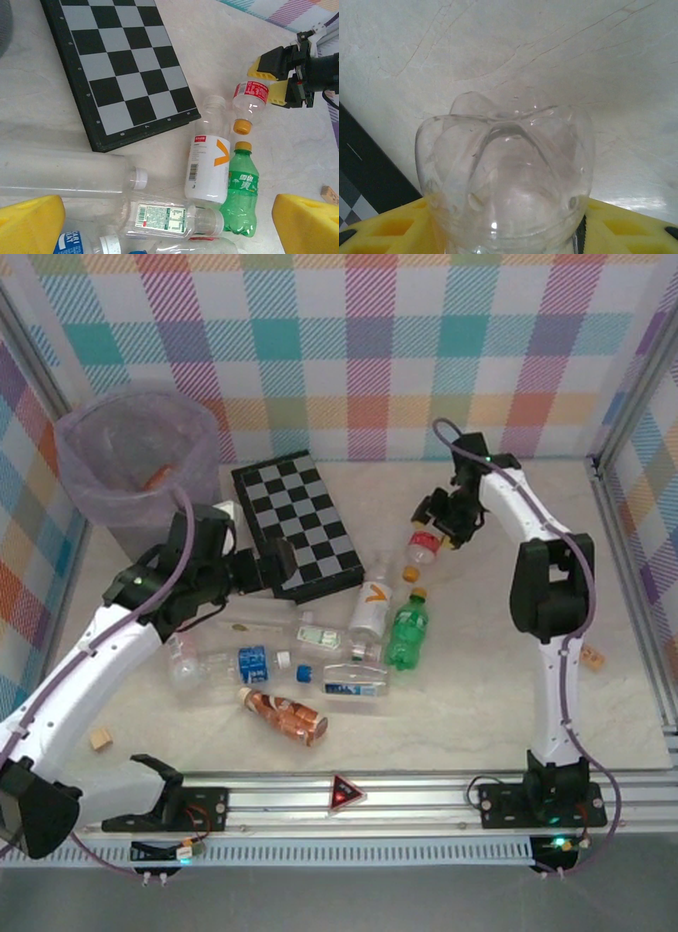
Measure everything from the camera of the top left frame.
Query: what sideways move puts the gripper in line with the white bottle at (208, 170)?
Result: 6.2 cm right to line up with the white bottle at (208, 170).
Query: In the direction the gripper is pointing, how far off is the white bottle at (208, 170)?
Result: Roughly 18.4 cm.
